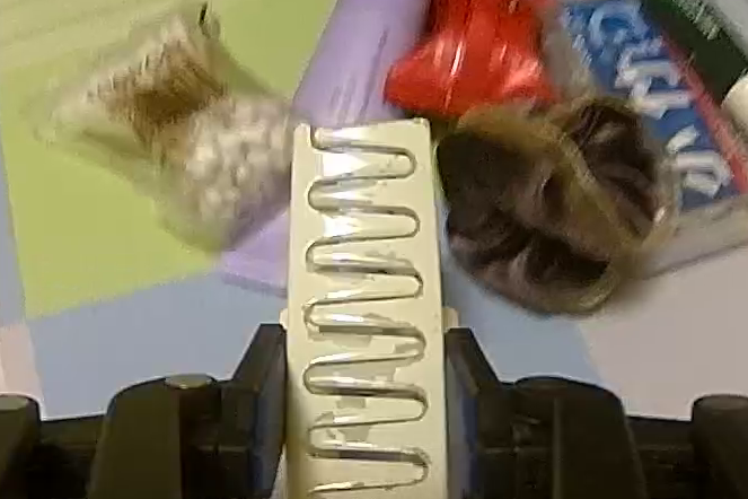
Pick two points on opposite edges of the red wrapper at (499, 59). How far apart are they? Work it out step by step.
True size ≈ 3.8 cm
Edges: (418, 39), (547, 72)
Size in pixels = √((547 - 418)² + (72 - 39)²) = 133 px
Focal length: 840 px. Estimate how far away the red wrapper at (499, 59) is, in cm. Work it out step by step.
Depth = focal length · true size / size in pixels = 840 · 3.8 / 133 = 24.0 cm
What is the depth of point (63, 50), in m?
0.28
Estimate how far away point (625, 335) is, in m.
0.23
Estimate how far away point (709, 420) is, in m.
0.09
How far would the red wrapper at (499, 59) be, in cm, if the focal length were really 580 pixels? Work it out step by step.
Depth = focal length · true size / size in pixels = 580 · 3.8 / 133 = 16.6 cm
